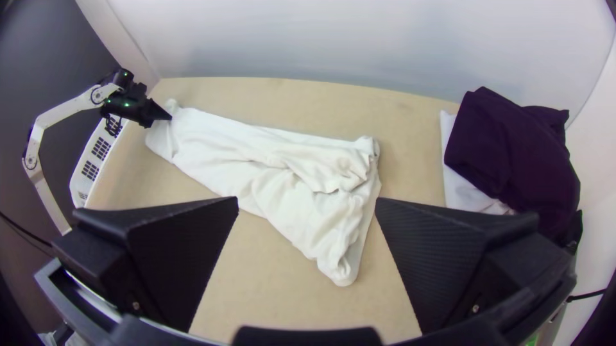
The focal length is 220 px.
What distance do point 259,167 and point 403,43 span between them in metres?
0.423

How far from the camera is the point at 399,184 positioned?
1.074ft

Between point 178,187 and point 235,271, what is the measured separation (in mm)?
233

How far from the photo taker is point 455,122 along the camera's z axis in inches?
11.11

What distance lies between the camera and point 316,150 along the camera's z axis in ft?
1.088

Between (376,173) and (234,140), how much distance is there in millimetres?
275

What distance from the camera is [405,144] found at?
360 millimetres

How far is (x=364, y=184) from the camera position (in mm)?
311

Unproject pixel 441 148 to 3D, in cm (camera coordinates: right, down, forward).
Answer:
(23.4, 0.3, 33.9)

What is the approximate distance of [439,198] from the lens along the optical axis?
0.296 meters

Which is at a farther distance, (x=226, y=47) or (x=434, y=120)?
(x=226, y=47)

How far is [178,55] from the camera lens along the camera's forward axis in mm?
787

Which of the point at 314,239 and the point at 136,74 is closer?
the point at 314,239

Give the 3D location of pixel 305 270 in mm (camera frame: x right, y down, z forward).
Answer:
(-4, 182, 290)

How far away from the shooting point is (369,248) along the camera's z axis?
287mm

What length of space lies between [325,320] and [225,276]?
175 mm

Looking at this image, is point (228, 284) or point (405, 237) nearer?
point (405, 237)

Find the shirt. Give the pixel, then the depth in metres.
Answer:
[275, 166], 0.366 metres
